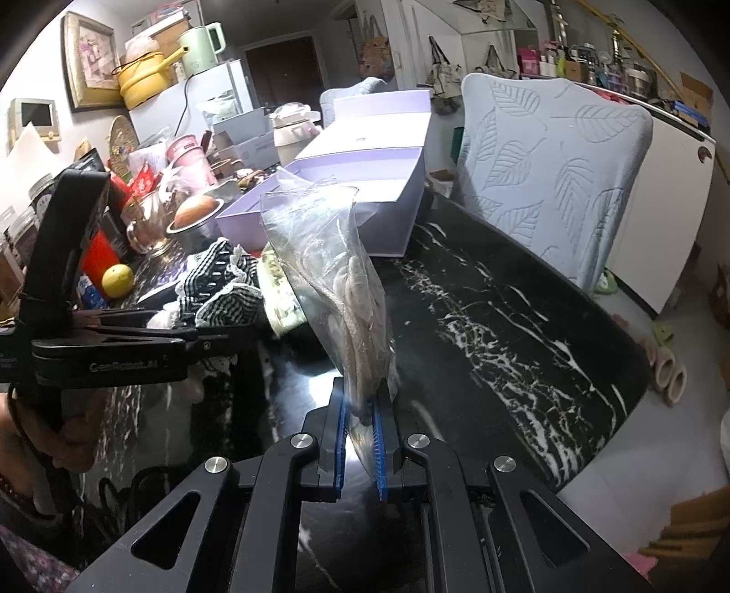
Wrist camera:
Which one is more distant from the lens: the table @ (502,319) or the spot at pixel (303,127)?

the spot at pixel (303,127)

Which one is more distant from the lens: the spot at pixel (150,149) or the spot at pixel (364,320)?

the spot at pixel (150,149)

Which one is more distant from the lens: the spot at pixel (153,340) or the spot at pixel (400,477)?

the spot at pixel (153,340)

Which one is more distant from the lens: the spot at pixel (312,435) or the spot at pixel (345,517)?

the spot at pixel (345,517)

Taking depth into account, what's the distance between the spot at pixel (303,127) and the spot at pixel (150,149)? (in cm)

42.3 cm

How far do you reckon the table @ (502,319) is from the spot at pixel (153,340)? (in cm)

22.0 cm

